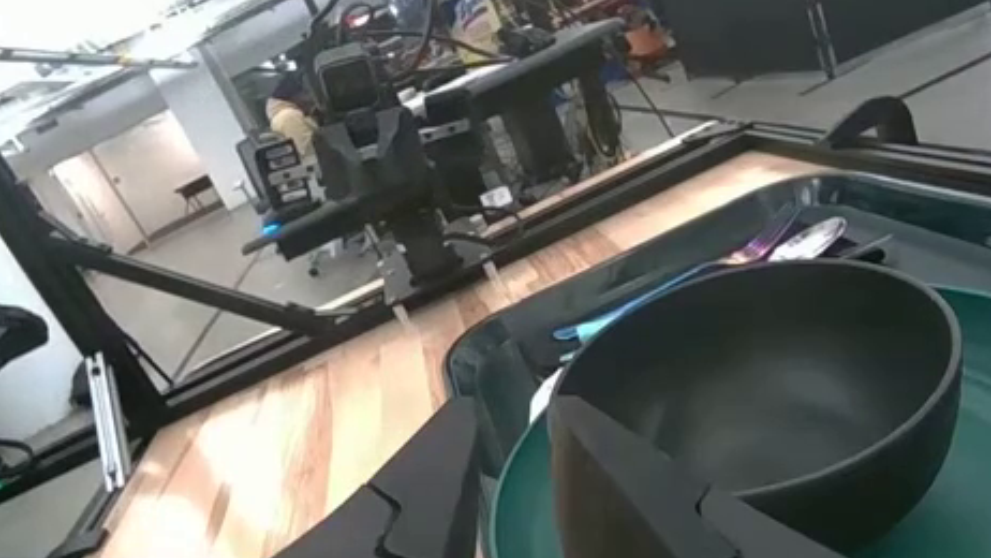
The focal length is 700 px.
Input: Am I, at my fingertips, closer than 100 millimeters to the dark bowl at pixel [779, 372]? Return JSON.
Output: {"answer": false}
